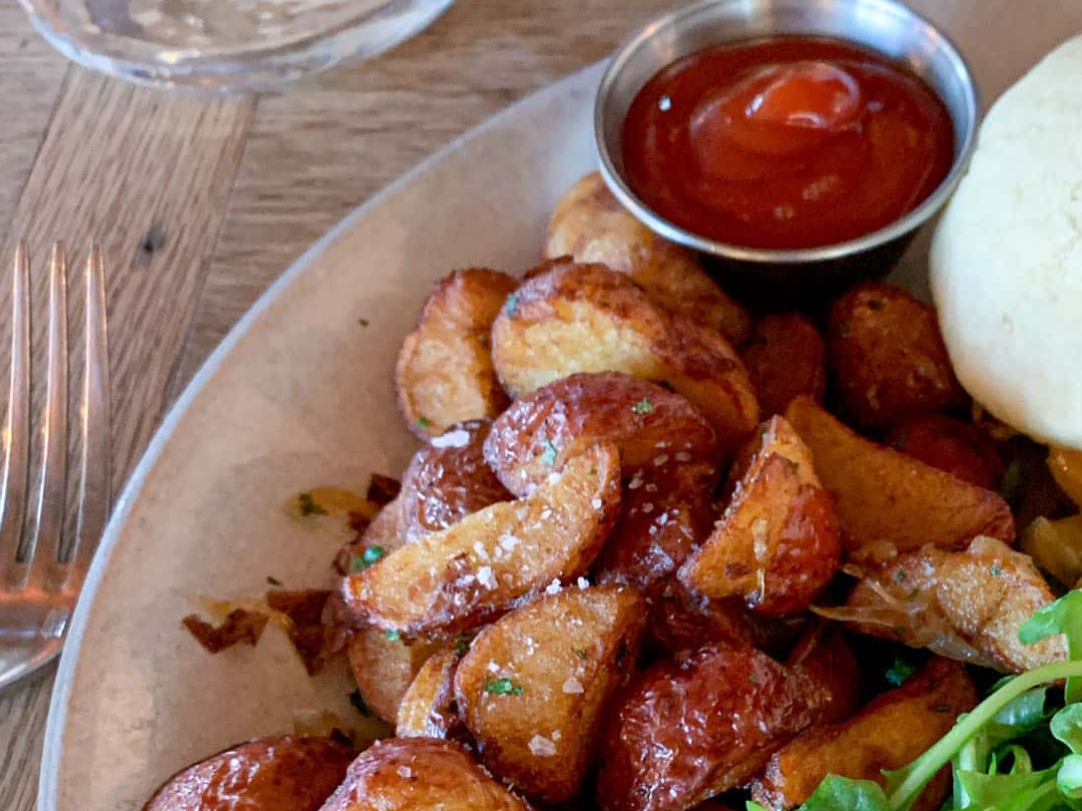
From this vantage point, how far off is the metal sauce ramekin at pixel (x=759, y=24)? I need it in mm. The camera sees the metal sauce ramekin at pixel (x=759, y=24) at a depth of 484mm.
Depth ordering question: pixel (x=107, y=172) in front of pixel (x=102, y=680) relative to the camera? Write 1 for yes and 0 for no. 0
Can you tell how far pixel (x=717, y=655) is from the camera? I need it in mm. The camera is separated from pixel (x=717, y=655) by 391mm.
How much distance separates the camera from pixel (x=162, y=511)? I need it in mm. The camera is separated from pixel (x=162, y=511) by 430mm.
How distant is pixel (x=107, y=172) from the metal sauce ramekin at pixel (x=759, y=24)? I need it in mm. Straight-line distance, the metal sauce ramekin at pixel (x=759, y=24) to pixel (x=107, y=172): 134mm.
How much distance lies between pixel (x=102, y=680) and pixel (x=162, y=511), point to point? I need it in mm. Pixel (x=162, y=511) lies at a distance from pixel (x=102, y=680) of about 34mm.
